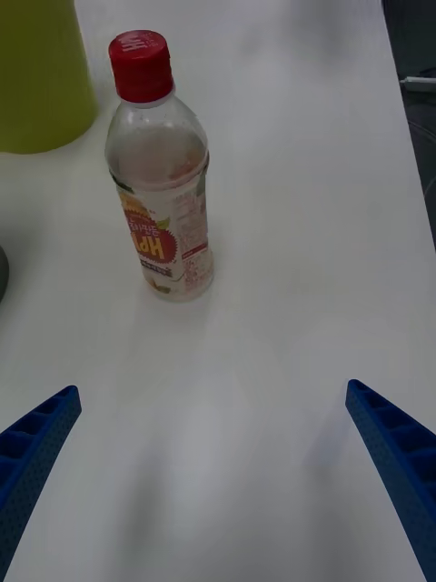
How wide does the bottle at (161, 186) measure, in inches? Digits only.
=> 2.5
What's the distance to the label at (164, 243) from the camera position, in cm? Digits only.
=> 26.5
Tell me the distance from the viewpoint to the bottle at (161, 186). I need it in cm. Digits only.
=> 22.2
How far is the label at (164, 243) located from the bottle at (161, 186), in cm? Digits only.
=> 5.2
